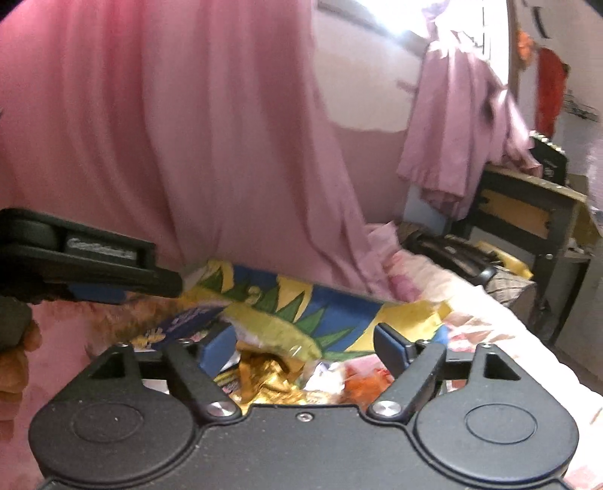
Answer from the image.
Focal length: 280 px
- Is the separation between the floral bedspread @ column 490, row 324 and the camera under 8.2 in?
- No.
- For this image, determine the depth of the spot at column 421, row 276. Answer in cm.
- Approximately 41.7 cm.
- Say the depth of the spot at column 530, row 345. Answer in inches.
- Approximately 10.3 in.
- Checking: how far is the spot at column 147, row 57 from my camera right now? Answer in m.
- Approximately 0.269 m.
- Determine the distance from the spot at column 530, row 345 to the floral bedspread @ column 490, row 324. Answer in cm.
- Approximately 6.7 cm.
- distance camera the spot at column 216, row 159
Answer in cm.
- Approximately 41.4 cm.
